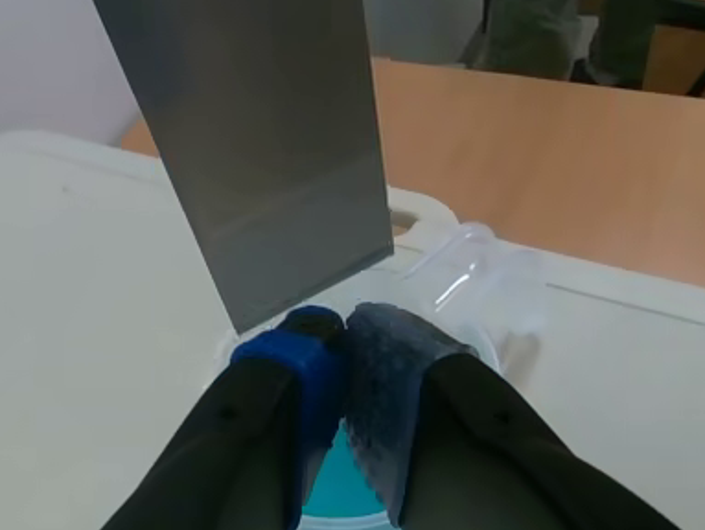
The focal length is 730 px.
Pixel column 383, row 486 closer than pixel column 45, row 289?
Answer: yes
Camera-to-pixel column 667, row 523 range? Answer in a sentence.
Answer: From the viewpoint of this photo, pixel column 667, row 523 is 7.4 cm away.
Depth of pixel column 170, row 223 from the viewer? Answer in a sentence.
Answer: The camera is separated from pixel column 170, row 223 by 41.3 cm.
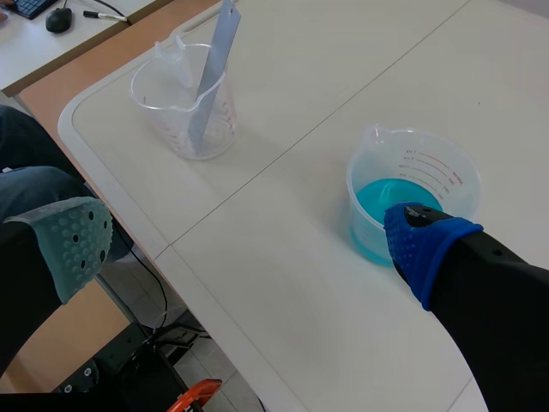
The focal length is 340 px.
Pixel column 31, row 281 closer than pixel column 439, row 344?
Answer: yes
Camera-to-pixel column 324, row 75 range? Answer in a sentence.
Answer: From the viewpoint of this photo, pixel column 324, row 75 is 41.9 cm away.
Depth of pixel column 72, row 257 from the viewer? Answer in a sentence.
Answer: The camera is separated from pixel column 72, row 257 by 9.4 cm.
